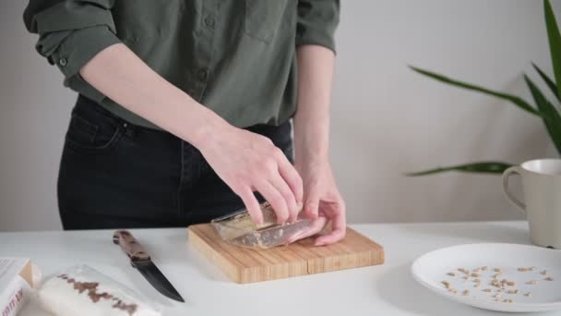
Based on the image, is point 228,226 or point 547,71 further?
point 547,71

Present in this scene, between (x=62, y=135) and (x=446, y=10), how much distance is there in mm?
1131

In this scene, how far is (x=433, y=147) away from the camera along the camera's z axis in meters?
2.01

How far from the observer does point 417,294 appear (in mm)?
865

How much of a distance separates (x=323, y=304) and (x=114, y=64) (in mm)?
464

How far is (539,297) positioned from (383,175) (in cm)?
118

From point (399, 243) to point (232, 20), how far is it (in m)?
0.49

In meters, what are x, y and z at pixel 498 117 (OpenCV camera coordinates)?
(0.67, -0.12, 2.03)

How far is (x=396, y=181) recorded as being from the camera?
203cm

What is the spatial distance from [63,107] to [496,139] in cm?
128

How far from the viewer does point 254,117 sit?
1236mm

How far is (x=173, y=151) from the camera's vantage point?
122 centimetres

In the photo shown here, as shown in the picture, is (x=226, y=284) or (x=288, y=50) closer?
(x=226, y=284)

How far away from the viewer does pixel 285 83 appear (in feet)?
4.13

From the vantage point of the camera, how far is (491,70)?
1986mm

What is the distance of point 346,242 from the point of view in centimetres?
99

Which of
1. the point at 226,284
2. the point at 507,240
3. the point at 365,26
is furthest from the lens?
the point at 365,26

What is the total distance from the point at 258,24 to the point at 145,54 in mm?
209

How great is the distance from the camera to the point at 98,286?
30.0 inches

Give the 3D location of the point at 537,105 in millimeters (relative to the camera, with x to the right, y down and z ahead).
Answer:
(717, -145, 1832)

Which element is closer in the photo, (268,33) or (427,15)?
(268,33)

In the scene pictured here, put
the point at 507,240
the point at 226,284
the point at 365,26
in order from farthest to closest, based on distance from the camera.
the point at 365,26 → the point at 507,240 → the point at 226,284

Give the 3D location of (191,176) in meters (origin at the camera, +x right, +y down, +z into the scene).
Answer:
(-0.17, 0.03, 1.22)
